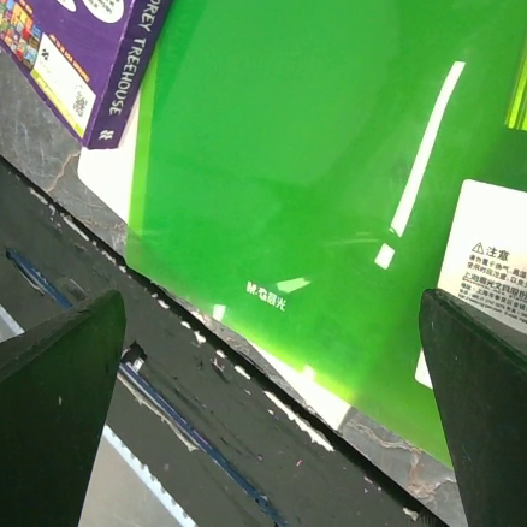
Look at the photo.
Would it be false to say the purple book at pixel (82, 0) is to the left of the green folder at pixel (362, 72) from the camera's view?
no
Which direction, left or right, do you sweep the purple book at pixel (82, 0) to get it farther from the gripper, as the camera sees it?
left
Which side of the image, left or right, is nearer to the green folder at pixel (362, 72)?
right
